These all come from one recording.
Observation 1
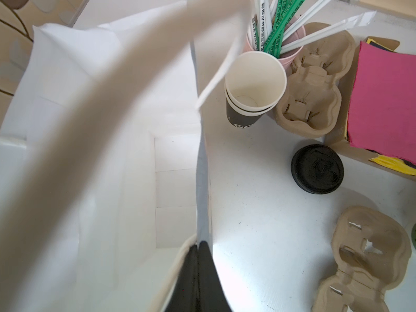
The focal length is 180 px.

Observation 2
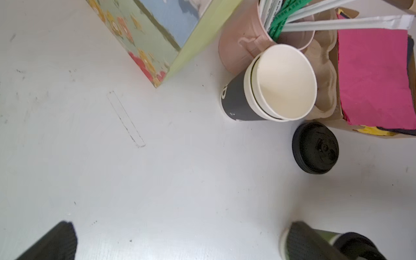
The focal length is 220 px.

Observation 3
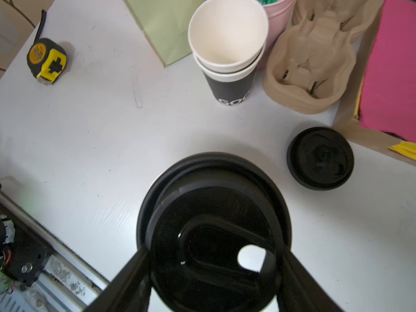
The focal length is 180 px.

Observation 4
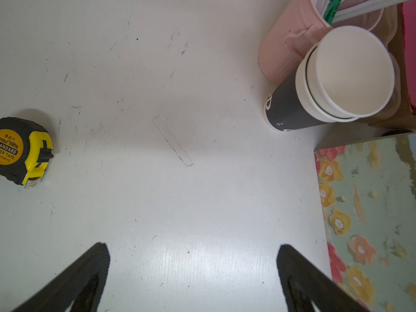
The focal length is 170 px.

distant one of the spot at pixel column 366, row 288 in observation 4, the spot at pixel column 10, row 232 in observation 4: The spot at pixel column 366, row 288 in observation 4.
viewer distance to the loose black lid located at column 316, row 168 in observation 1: 33.2 cm.
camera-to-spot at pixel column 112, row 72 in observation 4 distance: 25.8 cm.
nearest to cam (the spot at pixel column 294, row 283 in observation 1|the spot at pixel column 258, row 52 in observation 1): The spot at pixel column 258, row 52 in observation 1.
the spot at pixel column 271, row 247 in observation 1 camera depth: 33.4 cm.
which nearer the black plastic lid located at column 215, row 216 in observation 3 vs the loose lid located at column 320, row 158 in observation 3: The black plastic lid.
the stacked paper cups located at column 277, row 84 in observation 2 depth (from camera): 27.5 cm.
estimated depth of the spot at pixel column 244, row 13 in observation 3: 19.2 cm.
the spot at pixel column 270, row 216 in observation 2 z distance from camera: 39.7 cm.
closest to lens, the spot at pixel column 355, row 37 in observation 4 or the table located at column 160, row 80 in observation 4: The spot at pixel column 355, row 37 in observation 4.
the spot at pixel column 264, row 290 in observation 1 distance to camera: 32.2 cm.
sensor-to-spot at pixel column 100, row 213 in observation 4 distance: 23.7 cm.
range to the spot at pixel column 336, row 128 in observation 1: 33.8 cm.
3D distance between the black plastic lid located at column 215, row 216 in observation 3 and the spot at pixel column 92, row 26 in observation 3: 49.8 cm.
